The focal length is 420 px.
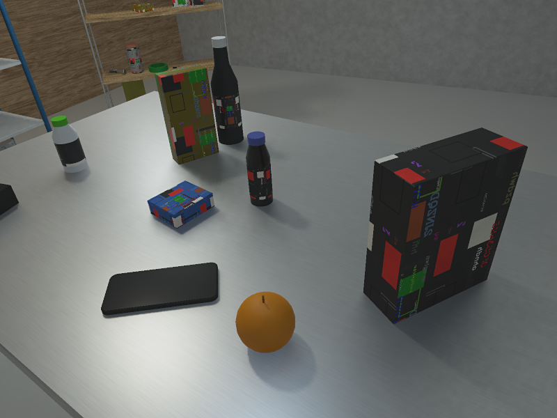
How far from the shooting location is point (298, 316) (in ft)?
1.772

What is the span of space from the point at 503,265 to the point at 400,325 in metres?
0.199

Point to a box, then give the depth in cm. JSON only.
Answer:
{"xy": [181, 203], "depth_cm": 72.5}

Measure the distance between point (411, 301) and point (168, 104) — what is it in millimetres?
594

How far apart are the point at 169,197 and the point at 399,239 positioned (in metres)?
0.438

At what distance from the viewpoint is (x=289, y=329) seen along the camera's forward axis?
0.473m

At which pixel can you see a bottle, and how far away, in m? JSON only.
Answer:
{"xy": [259, 170], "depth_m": 0.715}

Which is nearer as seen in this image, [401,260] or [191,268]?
[401,260]

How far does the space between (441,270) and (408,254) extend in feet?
0.252

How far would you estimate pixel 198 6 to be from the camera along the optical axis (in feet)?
6.848

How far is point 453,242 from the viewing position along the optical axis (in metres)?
0.490

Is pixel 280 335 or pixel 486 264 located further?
pixel 486 264

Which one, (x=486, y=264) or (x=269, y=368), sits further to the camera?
(x=486, y=264)

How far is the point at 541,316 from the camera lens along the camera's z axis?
52.0 centimetres

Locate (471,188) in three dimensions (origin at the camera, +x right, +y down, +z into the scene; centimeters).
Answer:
(20.8, -2.2, 45.3)

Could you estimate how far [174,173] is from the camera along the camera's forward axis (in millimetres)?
877

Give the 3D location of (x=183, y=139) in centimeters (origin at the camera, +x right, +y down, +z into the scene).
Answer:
(-20.1, -14.7, 88.7)

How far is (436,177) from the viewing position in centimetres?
41.8

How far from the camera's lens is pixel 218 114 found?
0.945 m
